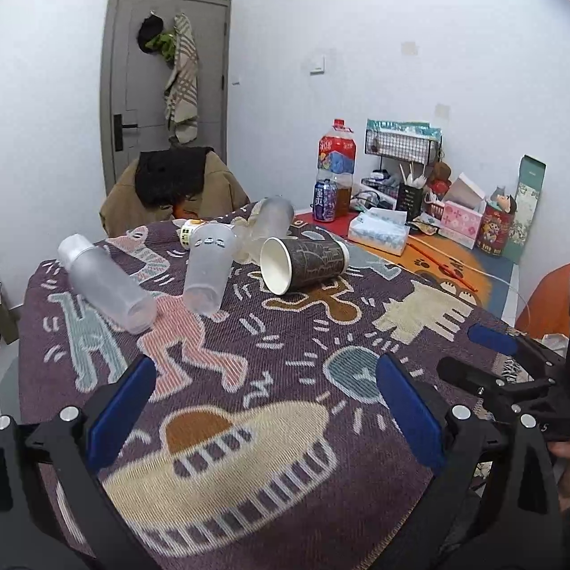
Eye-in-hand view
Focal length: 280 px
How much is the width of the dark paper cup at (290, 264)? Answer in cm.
I'd estimate 7.4 cm.
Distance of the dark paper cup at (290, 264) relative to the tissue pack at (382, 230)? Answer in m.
That's roughly 0.331 m.
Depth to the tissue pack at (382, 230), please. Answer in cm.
Maybe 59.9 cm.
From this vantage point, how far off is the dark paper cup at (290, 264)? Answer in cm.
Close to 39.1 cm.
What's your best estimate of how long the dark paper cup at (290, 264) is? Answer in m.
About 0.145 m.
